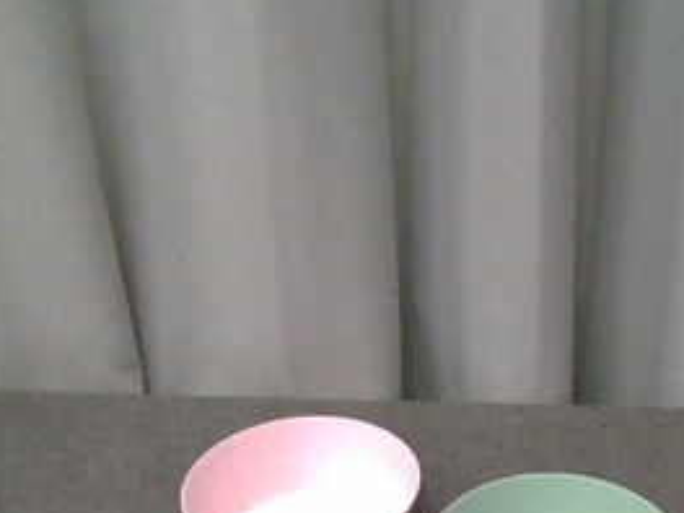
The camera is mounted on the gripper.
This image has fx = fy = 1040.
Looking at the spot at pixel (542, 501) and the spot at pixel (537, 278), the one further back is the spot at pixel (537, 278).
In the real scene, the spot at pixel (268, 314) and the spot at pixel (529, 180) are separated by 188 millimeters, point to point.
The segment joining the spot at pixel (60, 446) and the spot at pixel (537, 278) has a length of 310 millimeters.
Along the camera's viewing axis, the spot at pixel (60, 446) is 649 millimeters out.
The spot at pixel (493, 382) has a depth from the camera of 674 millimeters.
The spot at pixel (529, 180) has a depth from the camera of 606 millimeters.
